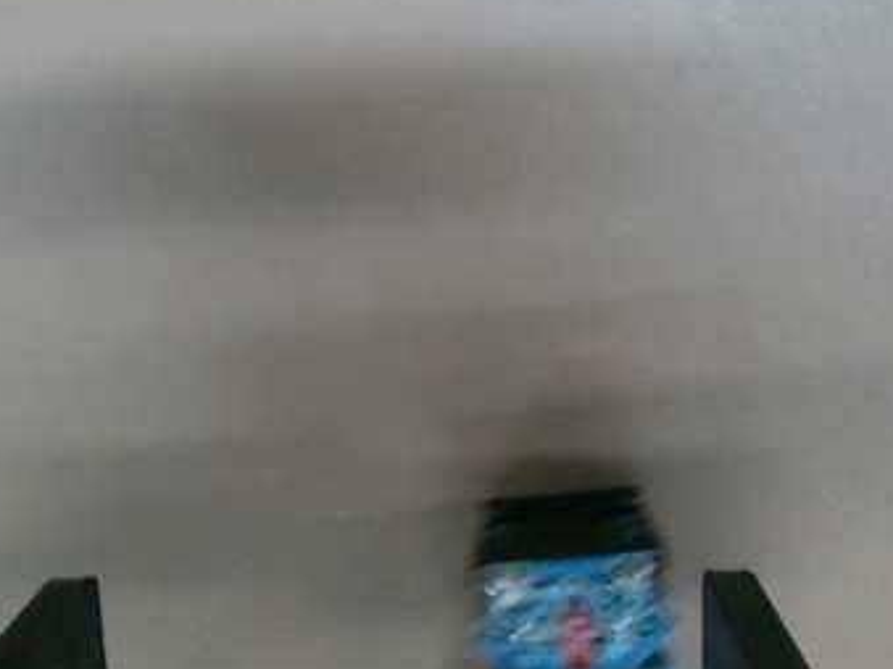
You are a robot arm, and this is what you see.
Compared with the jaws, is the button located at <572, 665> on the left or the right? right
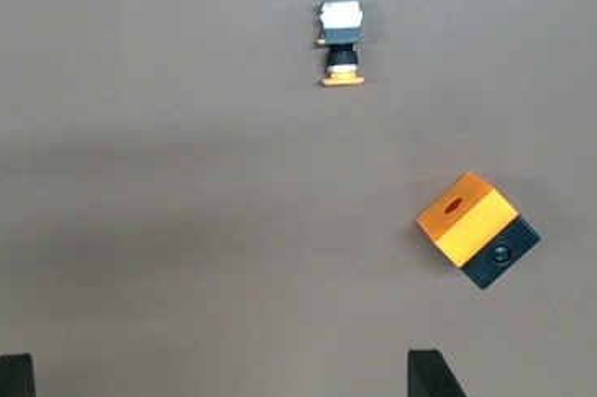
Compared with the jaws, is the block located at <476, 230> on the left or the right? right
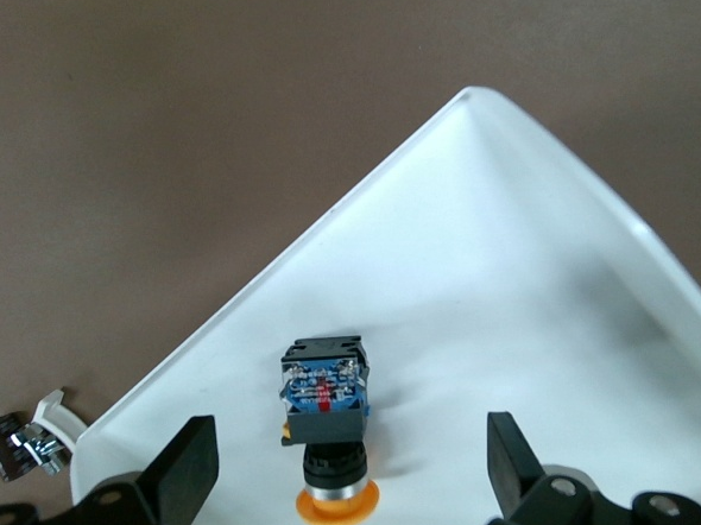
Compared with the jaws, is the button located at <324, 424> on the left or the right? left
